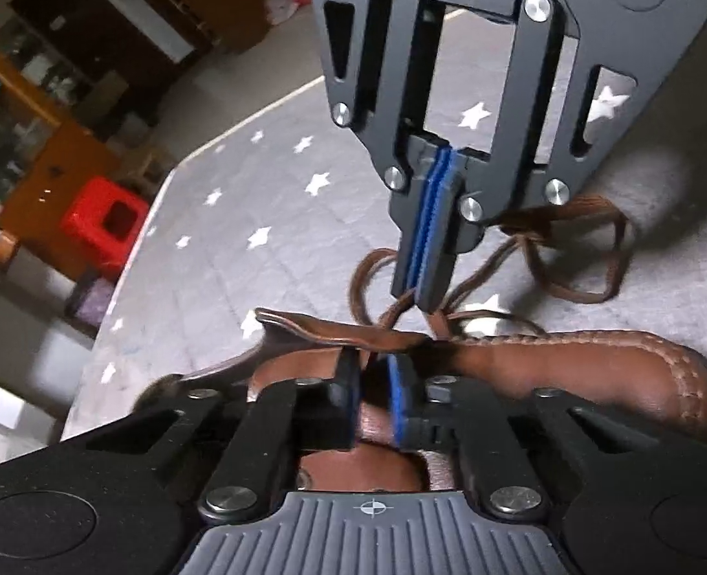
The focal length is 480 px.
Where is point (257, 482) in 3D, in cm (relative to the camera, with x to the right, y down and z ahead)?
(-1.4, 2.9, 6.8)

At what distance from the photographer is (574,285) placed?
0.598ft

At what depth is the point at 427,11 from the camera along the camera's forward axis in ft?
0.378

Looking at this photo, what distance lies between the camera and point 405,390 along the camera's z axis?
0.114 m

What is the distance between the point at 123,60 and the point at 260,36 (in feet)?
5.222

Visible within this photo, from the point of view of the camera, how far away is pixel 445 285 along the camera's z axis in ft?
0.545

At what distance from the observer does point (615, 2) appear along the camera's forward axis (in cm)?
8.2

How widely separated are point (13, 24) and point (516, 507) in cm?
488.0

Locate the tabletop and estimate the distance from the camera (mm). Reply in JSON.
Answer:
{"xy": [260, 206], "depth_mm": 388}

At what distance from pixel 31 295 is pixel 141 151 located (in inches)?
38.86

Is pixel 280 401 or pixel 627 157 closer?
pixel 280 401

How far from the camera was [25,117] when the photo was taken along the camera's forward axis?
6.588ft

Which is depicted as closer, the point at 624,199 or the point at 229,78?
the point at 624,199

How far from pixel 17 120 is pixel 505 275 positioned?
107.58 inches

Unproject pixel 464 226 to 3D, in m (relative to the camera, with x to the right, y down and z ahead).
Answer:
(0.035, -0.019, 0.148)

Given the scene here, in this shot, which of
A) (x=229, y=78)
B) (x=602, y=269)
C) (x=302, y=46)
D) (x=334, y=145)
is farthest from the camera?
(x=229, y=78)

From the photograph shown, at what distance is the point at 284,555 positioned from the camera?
0.163ft

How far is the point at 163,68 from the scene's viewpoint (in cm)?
416.6
